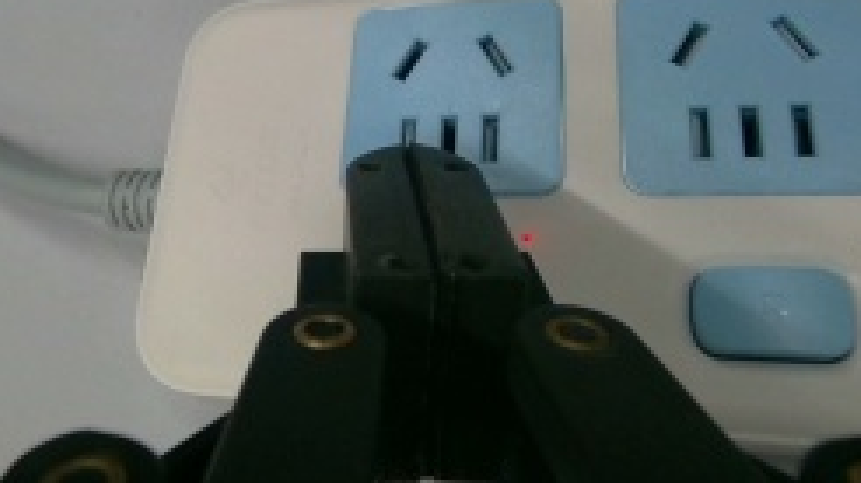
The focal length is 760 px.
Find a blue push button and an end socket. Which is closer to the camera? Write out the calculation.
Blue push button: pixel (771, 313), depth ≈ 9.4 cm
End socket: pixel (460, 64), depth ≈ 12.1 cm
Comparison: 9.4 < 12.1
Closer to the camera: blue push button
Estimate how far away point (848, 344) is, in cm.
9.1
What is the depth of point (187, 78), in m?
0.137
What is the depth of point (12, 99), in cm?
18.9
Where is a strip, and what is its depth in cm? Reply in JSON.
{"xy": [264, 166], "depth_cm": 12.5}
